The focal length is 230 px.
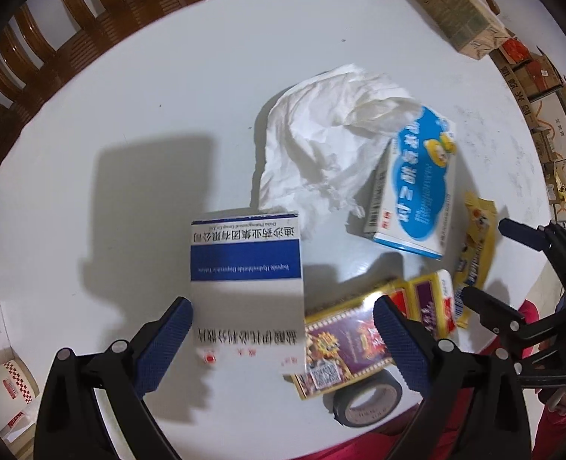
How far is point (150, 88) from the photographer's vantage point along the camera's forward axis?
0.14 m

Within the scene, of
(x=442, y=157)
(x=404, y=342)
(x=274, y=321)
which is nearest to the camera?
(x=404, y=342)

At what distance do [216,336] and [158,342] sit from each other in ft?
0.12

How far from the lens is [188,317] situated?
0.336 feet

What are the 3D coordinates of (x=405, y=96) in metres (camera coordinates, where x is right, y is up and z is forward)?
(0.073, 0.080, 0.106)

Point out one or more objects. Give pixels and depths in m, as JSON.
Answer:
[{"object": "white-and-blue medicine box", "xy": [247, 278], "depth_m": 0.111}]

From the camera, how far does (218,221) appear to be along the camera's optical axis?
0.393ft

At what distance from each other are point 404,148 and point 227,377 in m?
0.20

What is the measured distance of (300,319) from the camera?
107 millimetres

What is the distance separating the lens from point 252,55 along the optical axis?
0.461 ft

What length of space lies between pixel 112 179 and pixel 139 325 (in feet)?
0.36

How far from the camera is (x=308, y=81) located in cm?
12.5

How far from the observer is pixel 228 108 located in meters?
0.14

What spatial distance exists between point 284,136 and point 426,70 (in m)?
0.17

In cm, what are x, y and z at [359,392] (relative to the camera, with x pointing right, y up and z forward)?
(5.4, -11.5, 12.6)

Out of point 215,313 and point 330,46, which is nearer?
point 215,313

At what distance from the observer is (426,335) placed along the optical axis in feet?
0.23

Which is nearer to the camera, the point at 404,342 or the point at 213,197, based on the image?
the point at 404,342
